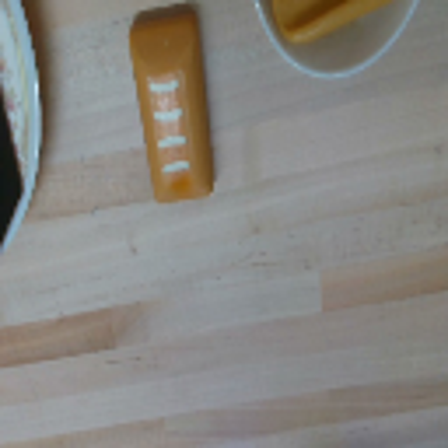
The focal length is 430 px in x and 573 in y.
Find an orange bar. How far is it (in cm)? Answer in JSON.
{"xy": [173, 103], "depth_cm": 28.4}
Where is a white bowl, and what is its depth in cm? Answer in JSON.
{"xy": [337, 57], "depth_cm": 27.3}
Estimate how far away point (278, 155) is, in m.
0.323
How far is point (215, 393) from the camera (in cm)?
39.7
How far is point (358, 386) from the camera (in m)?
0.395
